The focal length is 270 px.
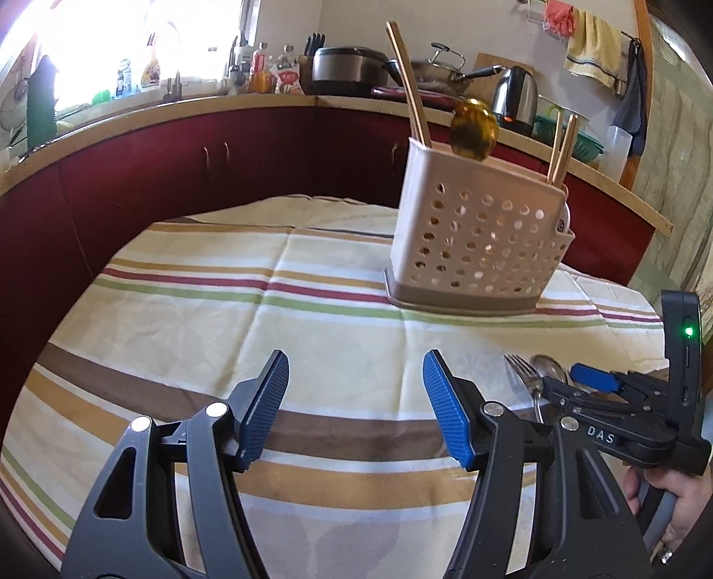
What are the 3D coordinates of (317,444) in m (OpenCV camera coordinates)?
(-0.025, 0.097, 0.148)

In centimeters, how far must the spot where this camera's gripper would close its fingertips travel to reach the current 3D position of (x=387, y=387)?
7.2

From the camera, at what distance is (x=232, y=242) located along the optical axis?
0.313m

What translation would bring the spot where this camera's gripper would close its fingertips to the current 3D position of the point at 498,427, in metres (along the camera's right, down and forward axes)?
(0.042, 0.007, -0.065)

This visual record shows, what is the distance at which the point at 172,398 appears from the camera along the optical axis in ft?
0.494

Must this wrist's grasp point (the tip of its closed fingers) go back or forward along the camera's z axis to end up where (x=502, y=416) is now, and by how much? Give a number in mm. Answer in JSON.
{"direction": "back", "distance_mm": 60}

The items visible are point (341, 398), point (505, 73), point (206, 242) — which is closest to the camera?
point (341, 398)

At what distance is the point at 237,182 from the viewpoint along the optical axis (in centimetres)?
68.1

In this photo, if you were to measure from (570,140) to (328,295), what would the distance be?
326mm

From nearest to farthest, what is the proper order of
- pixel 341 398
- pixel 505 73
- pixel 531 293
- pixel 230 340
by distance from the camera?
pixel 341 398 → pixel 230 340 → pixel 531 293 → pixel 505 73

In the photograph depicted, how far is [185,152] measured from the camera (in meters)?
0.500

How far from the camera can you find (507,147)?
528 mm

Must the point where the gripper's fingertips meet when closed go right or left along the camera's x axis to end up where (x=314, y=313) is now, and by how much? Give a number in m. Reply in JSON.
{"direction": "left", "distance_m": 0.037}

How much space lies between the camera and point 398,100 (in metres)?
0.727

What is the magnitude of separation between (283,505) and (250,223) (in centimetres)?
35.8

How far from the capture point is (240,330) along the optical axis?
21.0 centimetres

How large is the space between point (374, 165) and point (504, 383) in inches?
29.14

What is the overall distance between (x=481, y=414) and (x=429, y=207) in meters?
0.161

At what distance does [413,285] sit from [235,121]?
0.652 meters

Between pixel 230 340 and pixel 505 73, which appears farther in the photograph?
pixel 505 73

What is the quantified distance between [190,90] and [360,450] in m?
1.366

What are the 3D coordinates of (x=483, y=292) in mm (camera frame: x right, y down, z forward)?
(122, 5, 247)

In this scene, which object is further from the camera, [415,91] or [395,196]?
[395,196]

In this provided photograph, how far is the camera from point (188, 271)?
26.0 centimetres

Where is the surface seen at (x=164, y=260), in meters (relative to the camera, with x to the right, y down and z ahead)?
(-0.231, -0.033, 0.269)

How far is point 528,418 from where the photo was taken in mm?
168

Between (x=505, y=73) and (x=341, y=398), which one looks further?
(x=505, y=73)
